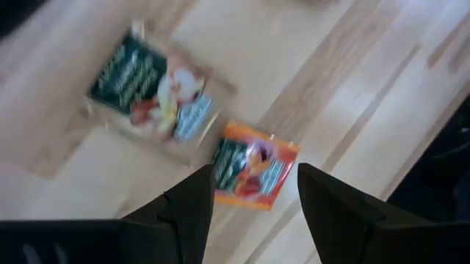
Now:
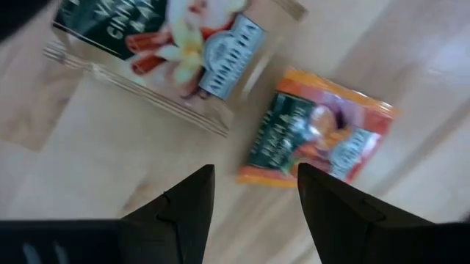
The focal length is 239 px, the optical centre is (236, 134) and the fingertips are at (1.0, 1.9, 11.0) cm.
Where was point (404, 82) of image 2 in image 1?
[301, 130]
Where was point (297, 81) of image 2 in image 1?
[235, 130]
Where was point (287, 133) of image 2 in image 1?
[230, 163]
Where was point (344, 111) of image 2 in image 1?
[266, 149]
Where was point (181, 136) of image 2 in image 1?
[158, 166]
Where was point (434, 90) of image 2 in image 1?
[320, 135]
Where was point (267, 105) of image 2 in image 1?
[217, 145]
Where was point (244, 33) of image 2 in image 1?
[202, 102]
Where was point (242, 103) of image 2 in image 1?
[200, 144]
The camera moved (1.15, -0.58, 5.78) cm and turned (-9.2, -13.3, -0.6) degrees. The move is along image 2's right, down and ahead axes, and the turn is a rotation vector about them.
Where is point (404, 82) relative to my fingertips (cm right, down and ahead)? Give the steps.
Same point in image 1: (301, 130)
Lens distortion: small
With the camera's turn undone = (301, 130) rotated by (9.2, 13.3, 0.6) degrees = (368, 90)
Shift in x = 368 - 404 = -36 px
Pixels from centre = 368 - 236 = 132 px
Depth = (focal length × move right - pixels from centre × move ahead) / shift = (239 × 1.15 - 132 × 5.78) / (-36) = (274.85 - 762.96) / (-36) = -488.11 / (-36) = 13.6 cm
Right of the camera = (x - centre x) × depth / focal length = (404 - 236) × 13.6 / 239 = 9.6 cm
Down from the camera = (y - centre y) × depth / focal length = (82 - 134) × 13.6 / 239 = -3.0 cm
Offset = (right, down, depth) - fingertips = (9.6, -3.0, 13.6) - (1.0, 1.9, 11.0) = (8.6, -4.9, 2.6) cm
Between the fingers? no
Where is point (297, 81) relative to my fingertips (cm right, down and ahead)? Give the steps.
Same point in image 1: (235, 130)
Lens distortion: small
With the camera's turn undone = (235, 130) rotated by (9.2, 13.3, 0.6) degrees = (292, 91)
Shift in y = 91 - 81 = 10 px
Pixels from centre = 91 - 134 = -43 px
Depth = (focal length × move down - pixels from centre × move ahead) / shift = (239 × (-0.58) - (-43) × 5.78) / 10 = (-138.62 - (-248.54)) / 10 = 109.92 / 10 = 11.0 cm
Right of the camera = (x - centre x) × depth / focal length = (297 - 236) × 11.0 / 239 = 2.8 cm
Down from the camera = (y - centre y) × depth / focal length = (81 - 134) × 11.0 / 239 = -2.4 cm
Offset = (right, down, depth) - fingertips = (2.8, -2.4, 11.0) - (1.0, 1.9, 11.0) = (1.8, -4.3, 0.0) cm
Between the fingers? no
